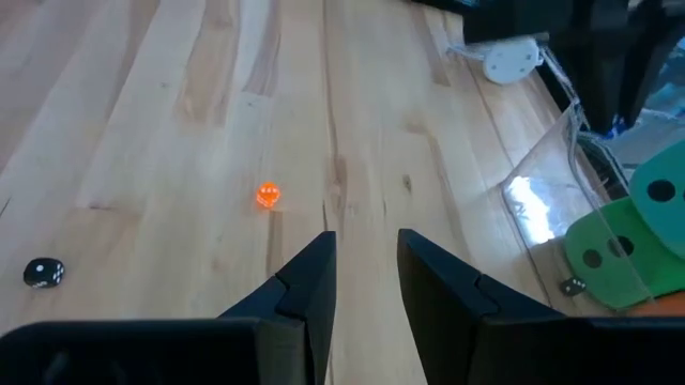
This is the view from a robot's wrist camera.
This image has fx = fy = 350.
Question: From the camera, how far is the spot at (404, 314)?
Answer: Roughly 0.259 meters

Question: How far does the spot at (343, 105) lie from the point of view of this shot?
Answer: Roughly 0.368 meters

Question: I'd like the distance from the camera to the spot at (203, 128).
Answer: Roughly 0.298 meters

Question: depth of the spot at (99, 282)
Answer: Roughly 0.211 meters

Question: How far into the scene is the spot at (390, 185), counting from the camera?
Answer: Roughly 0.325 meters

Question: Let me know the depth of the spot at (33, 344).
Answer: Roughly 0.036 meters

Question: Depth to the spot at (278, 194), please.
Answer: Roughly 0.273 meters

